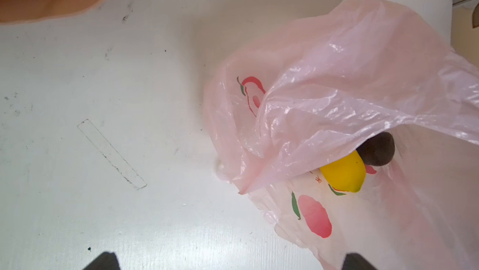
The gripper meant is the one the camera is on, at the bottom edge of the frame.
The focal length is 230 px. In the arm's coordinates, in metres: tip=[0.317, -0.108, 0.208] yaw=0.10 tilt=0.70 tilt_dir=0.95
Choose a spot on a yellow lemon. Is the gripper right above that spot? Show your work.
Yellow lemon: pixel (342, 172)
Where the gripper would land: (144, 188)
Error right in the picture ≈ 0.279 m
Error up in the picture ≈ 0.005 m
Picture right, in the arm's axes = (cos(yaw), sin(yaw)) = (cos(0.10), sin(0.10)) = (0.995, 0.100)
Picture up, in the arm's axes = (-sin(yaw), cos(yaw)) = (-0.100, 0.995)
Move = error right * picture right + error up * picture up = 0.279 * (0.995, 0.100) + 0.005 * (-0.100, 0.995) = (0.277, 0.033) m
New position = tip + move = (0.317, -0.108) + (0.277, 0.033) = (0.594, -0.075) m
Length of the move = sqrt(0.277^2 + 0.033^2) = 0.279 m
Lined up (within 0.02 m)? 0.279 >= 0.02, so no
